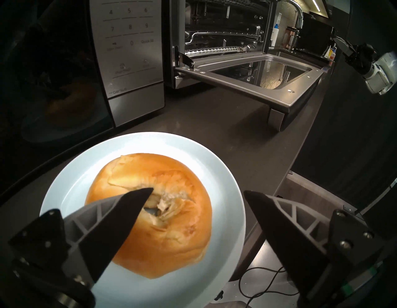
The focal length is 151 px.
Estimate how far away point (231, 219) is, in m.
0.129
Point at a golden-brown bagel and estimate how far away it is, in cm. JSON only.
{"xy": [172, 178], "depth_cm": 10.8}
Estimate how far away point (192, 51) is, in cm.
33.6
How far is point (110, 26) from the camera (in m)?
0.124
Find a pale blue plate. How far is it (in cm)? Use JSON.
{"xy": [225, 183], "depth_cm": 15.4}
